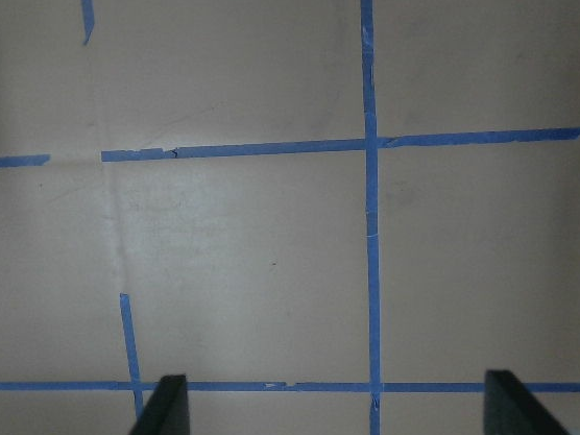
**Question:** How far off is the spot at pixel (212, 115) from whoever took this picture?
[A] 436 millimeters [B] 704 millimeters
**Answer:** A

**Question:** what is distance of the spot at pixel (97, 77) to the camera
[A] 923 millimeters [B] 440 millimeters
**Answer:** B

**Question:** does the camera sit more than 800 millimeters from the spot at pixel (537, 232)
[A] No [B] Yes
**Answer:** A

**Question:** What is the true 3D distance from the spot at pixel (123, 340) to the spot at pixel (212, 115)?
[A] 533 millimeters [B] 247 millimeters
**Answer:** B

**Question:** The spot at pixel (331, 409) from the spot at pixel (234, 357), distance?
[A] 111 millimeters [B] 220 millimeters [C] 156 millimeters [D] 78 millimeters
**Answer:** A

